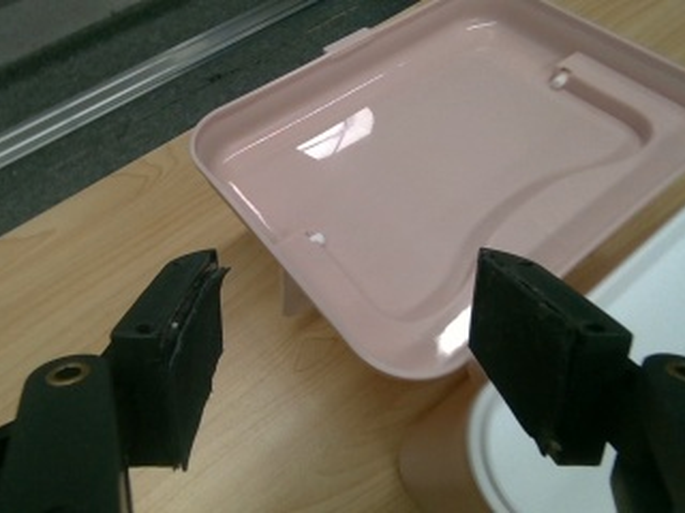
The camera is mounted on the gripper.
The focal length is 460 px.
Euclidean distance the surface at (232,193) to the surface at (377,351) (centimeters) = 10.1
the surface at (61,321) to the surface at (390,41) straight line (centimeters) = 24.9
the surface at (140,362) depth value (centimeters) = 6.7
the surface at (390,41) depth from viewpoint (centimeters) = 25.7
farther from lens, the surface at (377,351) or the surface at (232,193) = surface at (232,193)
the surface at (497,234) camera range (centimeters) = 21.2
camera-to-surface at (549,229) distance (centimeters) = 20.9
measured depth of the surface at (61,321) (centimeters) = 26.0
